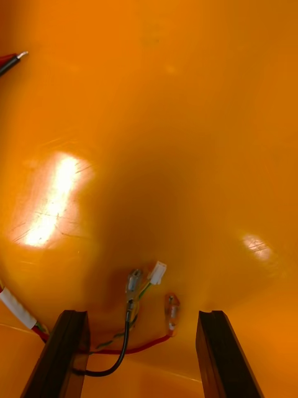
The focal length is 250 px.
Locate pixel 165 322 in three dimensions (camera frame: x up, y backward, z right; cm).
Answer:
(-5.8, -11.5, 1.0)

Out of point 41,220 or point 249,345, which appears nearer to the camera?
point 41,220

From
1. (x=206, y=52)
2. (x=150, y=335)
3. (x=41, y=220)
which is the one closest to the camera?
(x=206, y=52)

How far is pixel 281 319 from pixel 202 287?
44mm

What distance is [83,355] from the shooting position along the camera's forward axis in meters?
0.094

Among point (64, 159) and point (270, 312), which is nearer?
point (64, 159)

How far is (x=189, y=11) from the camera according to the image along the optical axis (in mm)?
66

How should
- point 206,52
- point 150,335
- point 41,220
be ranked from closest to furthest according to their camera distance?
point 206,52
point 41,220
point 150,335

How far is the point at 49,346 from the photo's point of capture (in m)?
0.082

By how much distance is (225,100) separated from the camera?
0.248 feet

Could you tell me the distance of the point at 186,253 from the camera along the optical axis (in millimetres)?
99

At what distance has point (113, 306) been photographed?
112 mm

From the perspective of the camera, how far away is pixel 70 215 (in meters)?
0.093

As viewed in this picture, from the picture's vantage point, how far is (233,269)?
0.334 feet

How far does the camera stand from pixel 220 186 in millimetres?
87

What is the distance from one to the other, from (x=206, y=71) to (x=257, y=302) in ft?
0.320

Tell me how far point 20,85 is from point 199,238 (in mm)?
81

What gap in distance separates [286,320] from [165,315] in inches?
2.26

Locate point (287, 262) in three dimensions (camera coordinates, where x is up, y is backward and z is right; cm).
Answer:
(-2.6, -10.0, 5.9)

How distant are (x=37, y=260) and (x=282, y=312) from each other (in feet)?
0.368

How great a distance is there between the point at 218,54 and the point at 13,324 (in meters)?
0.141

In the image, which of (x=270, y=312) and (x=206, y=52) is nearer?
(x=206, y=52)

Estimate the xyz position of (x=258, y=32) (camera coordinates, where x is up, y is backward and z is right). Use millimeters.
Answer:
(47, -68, 32)
